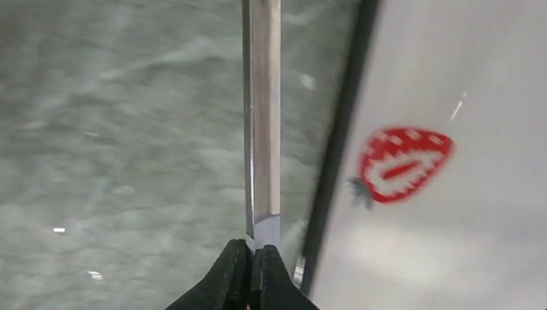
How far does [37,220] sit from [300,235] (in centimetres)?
11.2

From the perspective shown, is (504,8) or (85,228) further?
(85,228)

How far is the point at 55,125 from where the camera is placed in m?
0.198

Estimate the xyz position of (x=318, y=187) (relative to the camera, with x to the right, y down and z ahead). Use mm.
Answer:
(18, 13, 199)

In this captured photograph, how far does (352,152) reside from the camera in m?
0.194

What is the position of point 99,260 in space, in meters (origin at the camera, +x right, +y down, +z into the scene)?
(-0.075, 0.046, 0.209)

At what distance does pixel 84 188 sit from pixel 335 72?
11.3cm

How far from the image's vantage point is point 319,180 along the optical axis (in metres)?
0.198

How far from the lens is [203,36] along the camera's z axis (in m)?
0.191

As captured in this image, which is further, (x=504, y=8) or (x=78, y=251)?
(x=78, y=251)

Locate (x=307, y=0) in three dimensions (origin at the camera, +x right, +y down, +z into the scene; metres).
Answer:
(0.013, -0.057, 0.187)

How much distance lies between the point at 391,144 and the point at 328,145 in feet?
0.081

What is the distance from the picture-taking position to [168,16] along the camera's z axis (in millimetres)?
190

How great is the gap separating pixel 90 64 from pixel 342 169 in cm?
10.7

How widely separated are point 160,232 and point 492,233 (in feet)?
0.456

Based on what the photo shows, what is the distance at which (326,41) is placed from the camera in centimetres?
19.0

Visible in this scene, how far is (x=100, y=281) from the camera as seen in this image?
0.211 metres

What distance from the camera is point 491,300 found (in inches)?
8.11

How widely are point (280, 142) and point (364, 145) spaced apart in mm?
33

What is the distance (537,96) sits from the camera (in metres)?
0.191
